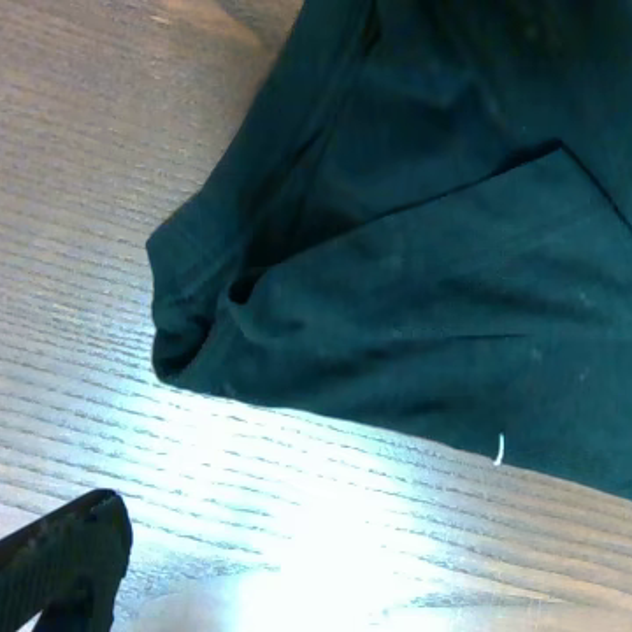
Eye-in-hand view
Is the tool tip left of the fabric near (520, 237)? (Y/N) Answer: Y
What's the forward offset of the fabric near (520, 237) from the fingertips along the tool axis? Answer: 12.6 centimeters
